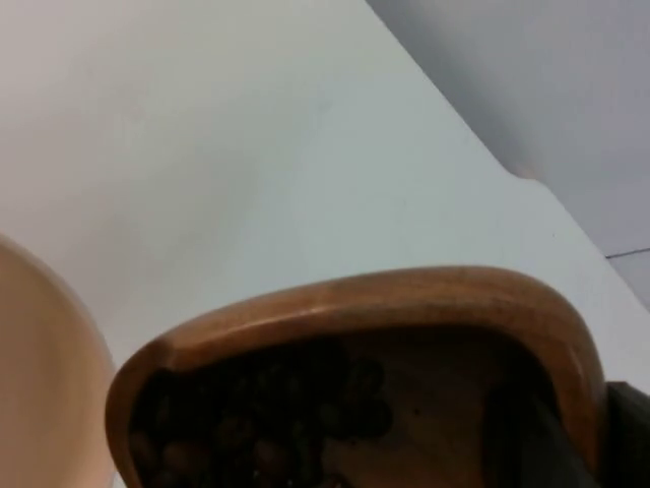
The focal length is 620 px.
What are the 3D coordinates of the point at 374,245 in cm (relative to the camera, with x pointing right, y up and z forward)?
(4.0, 1.3, 48.5)

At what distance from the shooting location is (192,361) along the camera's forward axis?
114mm

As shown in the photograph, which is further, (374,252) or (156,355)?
(374,252)

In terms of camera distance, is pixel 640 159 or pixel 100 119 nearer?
pixel 100 119

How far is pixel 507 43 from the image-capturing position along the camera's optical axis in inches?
20.36

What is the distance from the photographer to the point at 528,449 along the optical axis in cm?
9.2

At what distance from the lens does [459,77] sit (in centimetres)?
57.3

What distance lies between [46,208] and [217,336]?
0.940 ft

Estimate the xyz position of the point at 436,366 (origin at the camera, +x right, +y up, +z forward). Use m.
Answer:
(0.022, -0.020, 0.119)

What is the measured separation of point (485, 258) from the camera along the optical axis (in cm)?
55.1

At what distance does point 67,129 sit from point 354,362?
1.033 feet

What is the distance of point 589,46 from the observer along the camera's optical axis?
0.48 metres

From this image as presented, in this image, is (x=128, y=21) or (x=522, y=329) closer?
(x=522, y=329)

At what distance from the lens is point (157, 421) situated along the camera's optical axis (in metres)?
0.12

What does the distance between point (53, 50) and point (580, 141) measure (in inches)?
16.88

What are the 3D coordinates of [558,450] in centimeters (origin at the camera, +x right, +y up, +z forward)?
(3.4, -2.8, 9.1)

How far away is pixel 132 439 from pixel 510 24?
480 millimetres

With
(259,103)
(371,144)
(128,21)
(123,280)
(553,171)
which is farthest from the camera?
(553,171)

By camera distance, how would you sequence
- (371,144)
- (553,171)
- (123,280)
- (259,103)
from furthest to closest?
(553,171) → (371,144) → (259,103) → (123,280)

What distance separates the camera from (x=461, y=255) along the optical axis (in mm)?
535

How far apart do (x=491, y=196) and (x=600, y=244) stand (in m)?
0.15

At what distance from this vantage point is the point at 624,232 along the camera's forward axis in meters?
0.61

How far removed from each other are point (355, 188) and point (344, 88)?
83 millimetres
